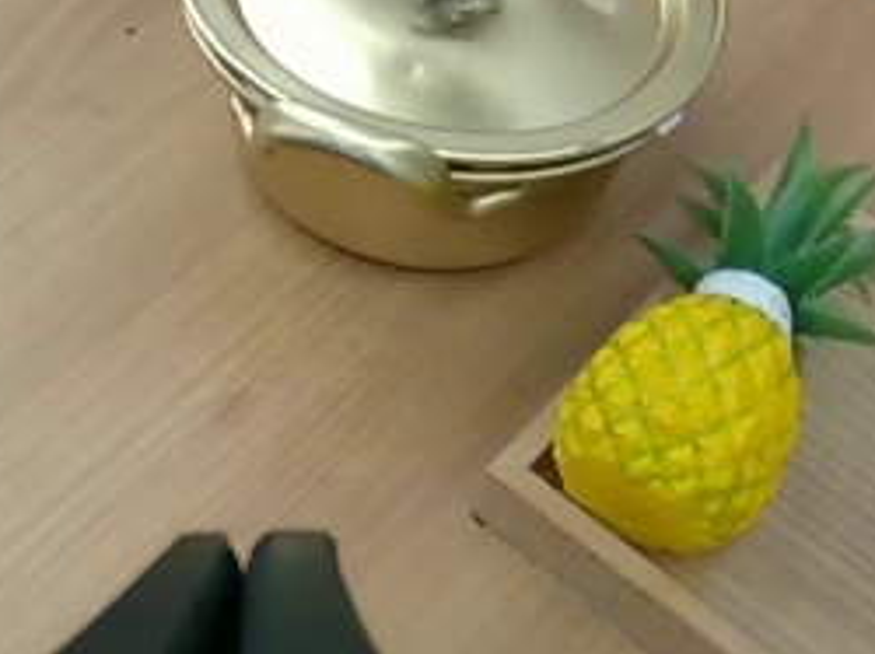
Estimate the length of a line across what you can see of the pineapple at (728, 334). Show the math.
Actual span ≈ 12.0 cm
Opposite edges: (598, 514), (851, 166)
Span in pixels = sqrt((851 - 598)^2 + (514 - 166)^2) = 430 px
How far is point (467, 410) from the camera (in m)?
0.401
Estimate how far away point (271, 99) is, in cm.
37.0
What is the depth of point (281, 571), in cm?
11.1
